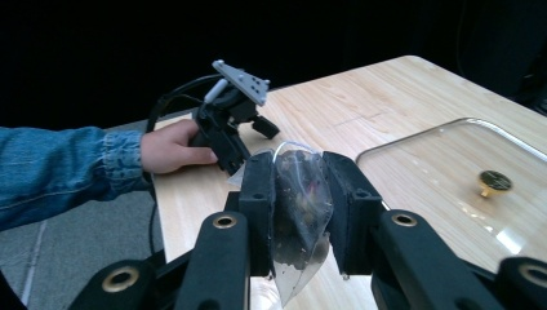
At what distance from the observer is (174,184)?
38.4 cm

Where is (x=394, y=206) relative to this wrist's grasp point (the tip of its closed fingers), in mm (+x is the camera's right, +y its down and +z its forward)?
(137, 52, 223)

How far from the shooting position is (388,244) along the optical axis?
0.065m

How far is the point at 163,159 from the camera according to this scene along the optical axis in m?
0.353

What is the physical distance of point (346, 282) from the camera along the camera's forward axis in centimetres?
27.5

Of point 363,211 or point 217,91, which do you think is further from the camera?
point 217,91

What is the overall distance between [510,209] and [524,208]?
17mm

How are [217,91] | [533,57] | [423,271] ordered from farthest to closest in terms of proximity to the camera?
1. [533,57]
2. [217,91]
3. [423,271]

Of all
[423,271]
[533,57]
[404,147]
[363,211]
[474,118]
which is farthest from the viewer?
[533,57]

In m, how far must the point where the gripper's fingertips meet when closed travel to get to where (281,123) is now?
0.365

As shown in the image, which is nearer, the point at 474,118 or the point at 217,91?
the point at 217,91

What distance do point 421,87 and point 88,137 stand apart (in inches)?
21.87

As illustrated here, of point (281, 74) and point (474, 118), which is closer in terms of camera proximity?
point (474, 118)

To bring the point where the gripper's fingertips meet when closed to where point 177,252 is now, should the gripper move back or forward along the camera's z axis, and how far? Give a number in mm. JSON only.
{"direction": "forward", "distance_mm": 196}

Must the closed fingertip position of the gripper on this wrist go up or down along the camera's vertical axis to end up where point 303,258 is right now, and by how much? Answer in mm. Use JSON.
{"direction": "down", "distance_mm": 25}

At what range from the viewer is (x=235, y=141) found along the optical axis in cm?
33.6

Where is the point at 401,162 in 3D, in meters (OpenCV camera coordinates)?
(0.181, 0.009, 0.389)

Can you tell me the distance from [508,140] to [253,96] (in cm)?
38.5

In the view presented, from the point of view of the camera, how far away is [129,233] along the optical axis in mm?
1090

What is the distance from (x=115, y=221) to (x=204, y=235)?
125.8 centimetres

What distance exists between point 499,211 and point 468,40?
1431 mm

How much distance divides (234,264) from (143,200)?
50.59 inches

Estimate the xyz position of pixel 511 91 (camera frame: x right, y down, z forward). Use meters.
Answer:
(1.206, -0.327, 1.401)

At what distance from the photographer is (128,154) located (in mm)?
344

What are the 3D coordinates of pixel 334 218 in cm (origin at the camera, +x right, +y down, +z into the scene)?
(1.9, 2.0, 8.7)

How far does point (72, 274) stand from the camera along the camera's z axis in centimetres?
97.5

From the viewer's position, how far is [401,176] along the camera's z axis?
0.371m
